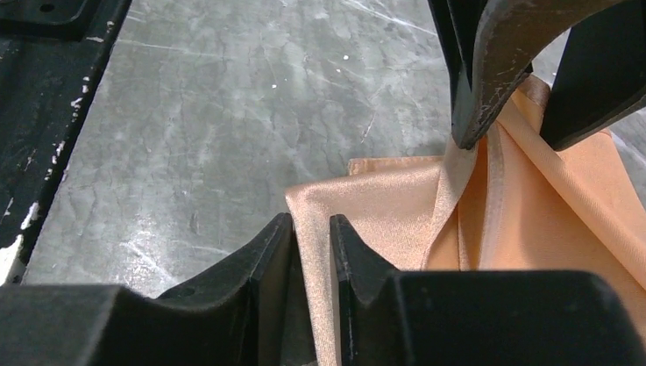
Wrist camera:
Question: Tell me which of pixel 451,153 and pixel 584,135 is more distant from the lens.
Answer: Pixel 451,153 is more distant.

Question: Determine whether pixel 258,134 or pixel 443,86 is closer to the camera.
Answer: Pixel 258,134 is closer.

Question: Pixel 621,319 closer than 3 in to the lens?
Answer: yep

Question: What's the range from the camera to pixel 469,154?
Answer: I'd estimate 6.1 in.

